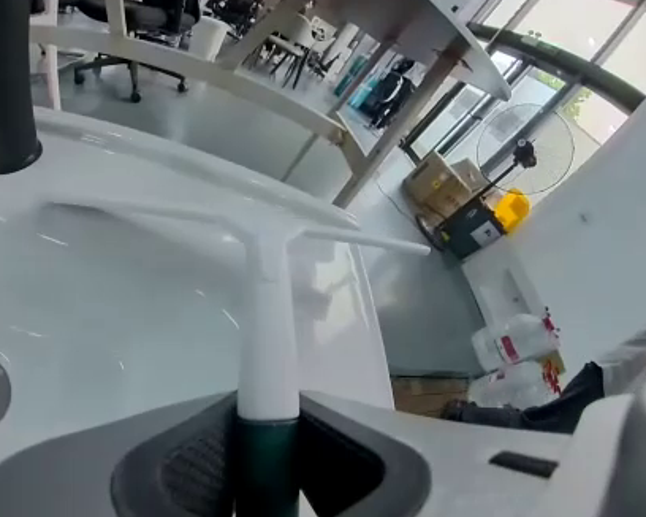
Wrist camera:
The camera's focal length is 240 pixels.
depth reading for pixel <95, 154>: 11 centimetres
depth reading for pixel <350, 110>: 366 centimetres
depth reading for pixel <113, 95>: 78 centimetres
depth reading for pixel <440, 249>: 218 centimetres
depth reading for pixel <216, 178>: 17 centimetres
depth reading for pixel <380, 387>: 17 centimetres
pixel <326, 268> depth estimate: 19 centimetres
